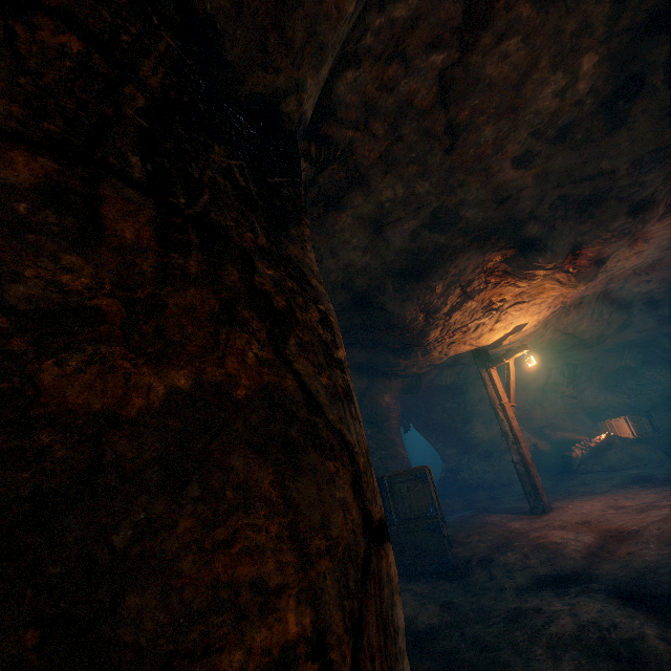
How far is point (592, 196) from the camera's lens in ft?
16.7

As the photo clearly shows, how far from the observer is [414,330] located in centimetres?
754

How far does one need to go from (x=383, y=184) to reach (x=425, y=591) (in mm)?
6174

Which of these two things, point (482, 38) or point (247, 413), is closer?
point (247, 413)

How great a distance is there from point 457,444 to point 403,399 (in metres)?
3.42

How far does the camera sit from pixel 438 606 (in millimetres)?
4707

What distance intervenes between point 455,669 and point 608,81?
20.7ft

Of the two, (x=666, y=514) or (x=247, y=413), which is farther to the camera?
(x=666, y=514)

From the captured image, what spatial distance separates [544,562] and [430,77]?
6764mm

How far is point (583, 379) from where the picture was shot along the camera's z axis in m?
18.4

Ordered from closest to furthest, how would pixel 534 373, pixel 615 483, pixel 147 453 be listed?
1. pixel 147 453
2. pixel 615 483
3. pixel 534 373

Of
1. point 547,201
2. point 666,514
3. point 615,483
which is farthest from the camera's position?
point 615,483

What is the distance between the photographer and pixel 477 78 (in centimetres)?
333

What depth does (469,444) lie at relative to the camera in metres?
16.0

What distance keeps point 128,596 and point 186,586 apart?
0.14m

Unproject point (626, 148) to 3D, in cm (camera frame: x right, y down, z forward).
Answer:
(378, -243, 436)

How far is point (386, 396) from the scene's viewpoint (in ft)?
41.3

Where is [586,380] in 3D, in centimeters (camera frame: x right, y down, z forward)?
(1375, 244, 1838)

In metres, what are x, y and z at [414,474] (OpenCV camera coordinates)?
(1.61, 2.83, 6.82)

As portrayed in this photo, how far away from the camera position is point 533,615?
3.84 metres

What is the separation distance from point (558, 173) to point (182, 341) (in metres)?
5.53

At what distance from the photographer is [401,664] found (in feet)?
4.47

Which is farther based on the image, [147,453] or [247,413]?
[247,413]
